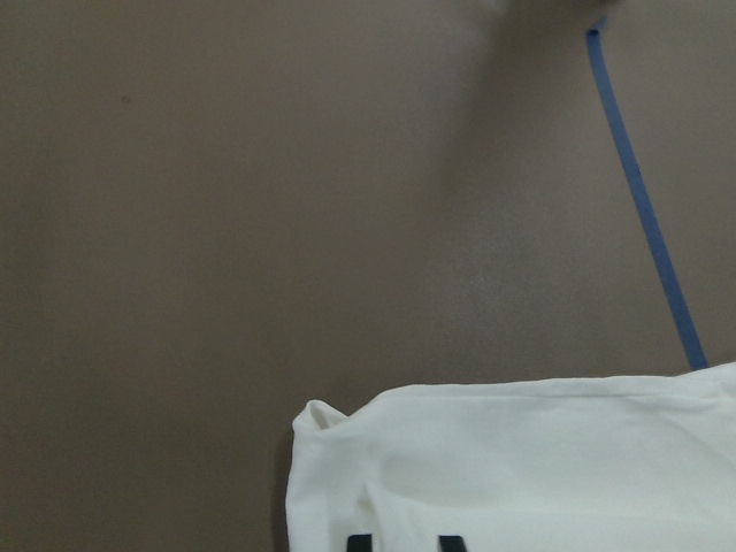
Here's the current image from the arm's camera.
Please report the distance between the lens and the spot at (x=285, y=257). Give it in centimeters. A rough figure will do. Approx. 26 centimeters
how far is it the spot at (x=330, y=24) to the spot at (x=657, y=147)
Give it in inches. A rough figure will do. Approx. 8 inches
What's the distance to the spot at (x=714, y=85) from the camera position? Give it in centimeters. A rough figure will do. Approx. 34 centimeters
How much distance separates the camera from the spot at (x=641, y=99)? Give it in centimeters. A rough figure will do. Approx. 33 centimeters
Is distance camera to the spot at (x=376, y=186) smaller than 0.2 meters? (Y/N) N
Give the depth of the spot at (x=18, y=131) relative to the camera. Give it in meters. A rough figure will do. Approx. 0.26 meters
